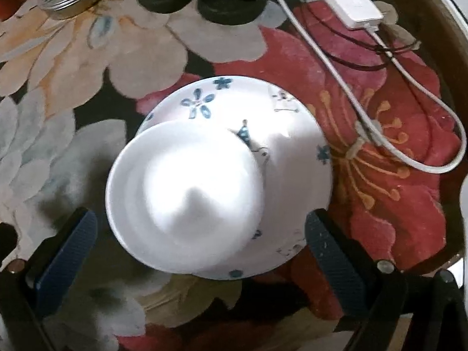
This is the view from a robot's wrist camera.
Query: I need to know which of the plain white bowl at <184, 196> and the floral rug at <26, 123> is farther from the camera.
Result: Ranking the plain white bowl at <184, 196> and the floral rug at <26, 123> by depth, the farther comes out as the floral rug.
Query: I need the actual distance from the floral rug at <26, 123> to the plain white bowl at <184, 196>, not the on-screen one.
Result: As the crow flies, the floral rug at <26, 123> to the plain white bowl at <184, 196> is 27.6 cm.
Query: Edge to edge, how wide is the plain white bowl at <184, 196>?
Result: Width-wise, the plain white bowl at <184, 196> comes in at 11.3 cm.
